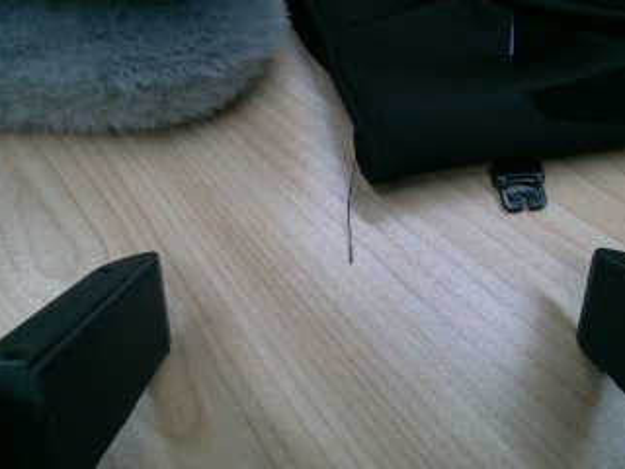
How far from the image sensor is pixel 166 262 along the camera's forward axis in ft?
0.35

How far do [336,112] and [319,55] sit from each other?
22 mm

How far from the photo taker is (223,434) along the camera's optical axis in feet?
0.29

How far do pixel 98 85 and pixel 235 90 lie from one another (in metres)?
0.04

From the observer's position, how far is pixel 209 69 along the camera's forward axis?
11.8 cm

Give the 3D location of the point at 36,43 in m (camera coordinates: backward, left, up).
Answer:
(-0.117, 0.074, 0.051)

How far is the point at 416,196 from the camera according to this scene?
0.11m

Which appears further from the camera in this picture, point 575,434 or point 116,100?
point 116,100

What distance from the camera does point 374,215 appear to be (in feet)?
0.36

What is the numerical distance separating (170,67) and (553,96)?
0.11 metres

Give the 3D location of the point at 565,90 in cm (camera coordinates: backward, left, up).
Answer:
(-11.7, -7.3, 4.1)

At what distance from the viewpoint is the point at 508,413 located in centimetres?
8.8

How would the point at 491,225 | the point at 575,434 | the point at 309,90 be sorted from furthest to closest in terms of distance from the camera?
the point at 309,90 > the point at 491,225 > the point at 575,434

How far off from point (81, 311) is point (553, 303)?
9.7cm

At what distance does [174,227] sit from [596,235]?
4.29 inches

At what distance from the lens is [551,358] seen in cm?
9.2

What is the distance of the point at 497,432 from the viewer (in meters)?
0.09

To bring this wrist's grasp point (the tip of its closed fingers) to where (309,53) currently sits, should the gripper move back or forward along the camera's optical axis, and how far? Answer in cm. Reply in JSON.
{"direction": "forward", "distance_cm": 2.7}

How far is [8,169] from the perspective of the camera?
0.401 ft

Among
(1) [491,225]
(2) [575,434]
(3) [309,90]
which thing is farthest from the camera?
(3) [309,90]

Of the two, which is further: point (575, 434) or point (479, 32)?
point (479, 32)

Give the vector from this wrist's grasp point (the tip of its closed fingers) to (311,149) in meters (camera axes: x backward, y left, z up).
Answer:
(-0.009, 0.015, 0.031)

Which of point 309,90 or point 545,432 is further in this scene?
point 309,90

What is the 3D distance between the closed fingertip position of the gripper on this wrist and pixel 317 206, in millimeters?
19

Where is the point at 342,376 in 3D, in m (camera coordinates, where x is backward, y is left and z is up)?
(-0.093, -0.007, -0.031)

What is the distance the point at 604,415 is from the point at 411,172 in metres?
0.07

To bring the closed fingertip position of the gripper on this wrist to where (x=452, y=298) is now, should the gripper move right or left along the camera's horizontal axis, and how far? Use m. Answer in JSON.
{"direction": "right", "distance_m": 0.019}
